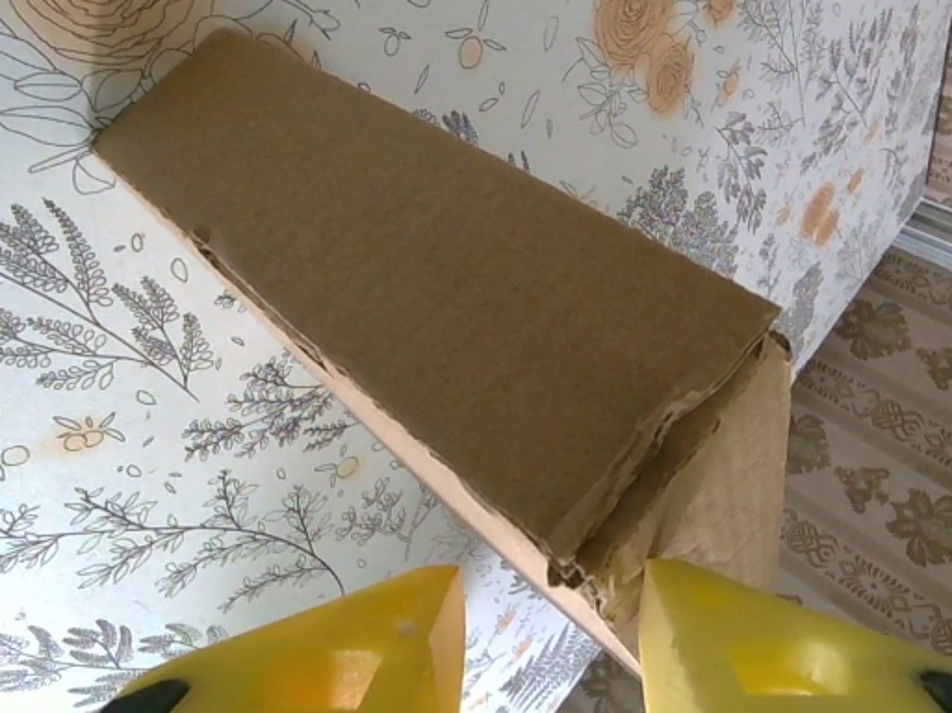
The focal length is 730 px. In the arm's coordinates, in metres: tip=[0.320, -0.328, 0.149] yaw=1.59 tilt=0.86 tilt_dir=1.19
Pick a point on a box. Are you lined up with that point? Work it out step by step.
Box: at (578, 385)
Where the gripper would land if lowered vertically: (112, 217)
Offset right in the image ≈ 0.013 m
Offset up in the image ≈ 0.025 m (measured parallel to the ground, though from here the point appears below the landing spot)
Image right, in the arm's axes = (cos(yaw), sin(yaw)) = (cos(1.59), sin(1.59)) = (-0.019, 1.000)
Image up, in the arm's axes = (-sin(yaw), cos(yaw)) = (-1.000, -0.019)
Move = offset right × image right + offset up × image up = 0.013 × (-0.019, 1.000) + 0.025 × (-1.000, -0.019) = (-0.025, 0.013) m
Target = tip + move = (0.320, -0.328) + (-0.025, 0.013) = (0.295, -0.315) m
Distance to move = √((-0.025)² + 0.013²) = 0.028 m
Lined up (within 0.02 m)? 0.028 ≥ 0.02, so no
